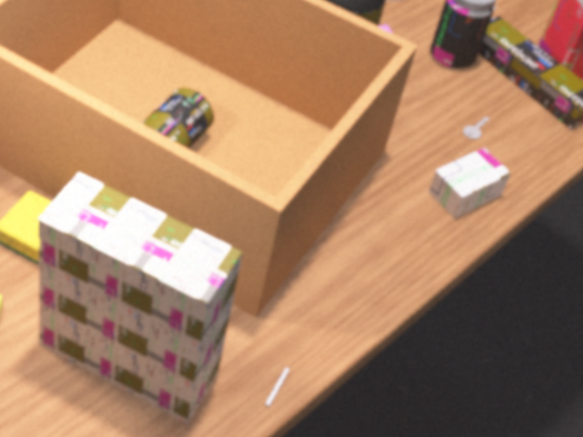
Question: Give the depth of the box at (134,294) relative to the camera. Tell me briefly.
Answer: 0.98 metres from the camera.

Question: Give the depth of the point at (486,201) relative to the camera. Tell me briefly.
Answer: 1.33 metres from the camera.

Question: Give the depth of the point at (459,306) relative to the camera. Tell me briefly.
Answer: 2.19 metres from the camera.

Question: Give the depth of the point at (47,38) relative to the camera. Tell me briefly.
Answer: 1.30 metres from the camera.

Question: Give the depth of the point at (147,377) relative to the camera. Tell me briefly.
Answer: 1.06 metres from the camera.

